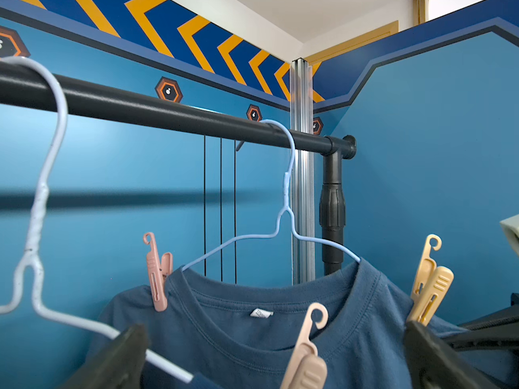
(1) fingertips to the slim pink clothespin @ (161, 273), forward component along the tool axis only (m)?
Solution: 0.149 metres
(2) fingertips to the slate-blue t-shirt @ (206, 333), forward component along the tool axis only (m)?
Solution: 0.102 metres
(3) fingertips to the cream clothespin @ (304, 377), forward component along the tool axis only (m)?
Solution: 0.013 metres
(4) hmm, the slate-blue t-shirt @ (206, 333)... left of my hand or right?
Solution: Left
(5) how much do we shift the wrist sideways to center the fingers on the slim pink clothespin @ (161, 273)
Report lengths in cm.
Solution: Left: 12.1 centimetres
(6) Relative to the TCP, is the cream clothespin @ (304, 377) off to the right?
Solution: Yes
